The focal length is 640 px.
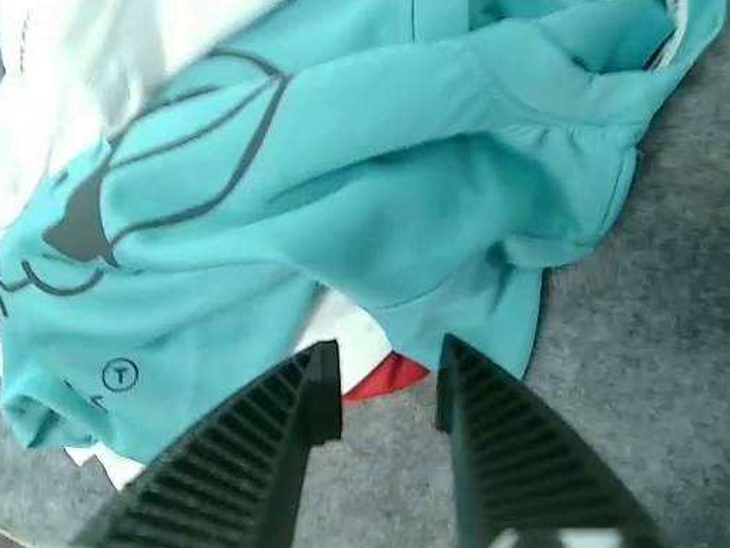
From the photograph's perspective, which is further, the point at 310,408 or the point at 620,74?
the point at 620,74

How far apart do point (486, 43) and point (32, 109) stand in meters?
0.156

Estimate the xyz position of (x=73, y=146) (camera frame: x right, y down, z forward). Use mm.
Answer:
(-97, -43, 215)

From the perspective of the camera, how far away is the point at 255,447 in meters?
0.101

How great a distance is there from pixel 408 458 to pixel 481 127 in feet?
0.469

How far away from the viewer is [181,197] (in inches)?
6.84

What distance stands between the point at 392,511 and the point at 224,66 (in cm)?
18.3

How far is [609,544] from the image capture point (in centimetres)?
7.8

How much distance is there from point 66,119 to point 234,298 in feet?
0.281

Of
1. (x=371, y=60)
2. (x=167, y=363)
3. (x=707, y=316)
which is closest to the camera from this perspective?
(x=371, y=60)

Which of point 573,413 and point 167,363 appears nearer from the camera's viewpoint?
point 167,363

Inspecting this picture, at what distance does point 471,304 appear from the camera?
0.231 meters

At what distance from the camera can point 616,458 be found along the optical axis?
0.817 feet

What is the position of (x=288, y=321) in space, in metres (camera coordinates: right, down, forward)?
(-0.026, 0.016, 0.221)

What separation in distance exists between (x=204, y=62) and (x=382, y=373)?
0.415 feet

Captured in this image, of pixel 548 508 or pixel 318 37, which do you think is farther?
pixel 318 37

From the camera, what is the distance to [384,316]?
0.202 m

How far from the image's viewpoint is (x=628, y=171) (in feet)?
0.708

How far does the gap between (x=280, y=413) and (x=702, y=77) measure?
0.737ft

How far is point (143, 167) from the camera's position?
0.175 meters

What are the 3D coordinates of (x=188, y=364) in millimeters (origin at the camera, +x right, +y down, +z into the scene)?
(-60, 31, 223)

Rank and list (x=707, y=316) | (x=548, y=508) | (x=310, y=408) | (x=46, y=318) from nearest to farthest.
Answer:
(x=548, y=508)
(x=310, y=408)
(x=46, y=318)
(x=707, y=316)

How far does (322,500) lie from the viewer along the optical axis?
10.78 inches
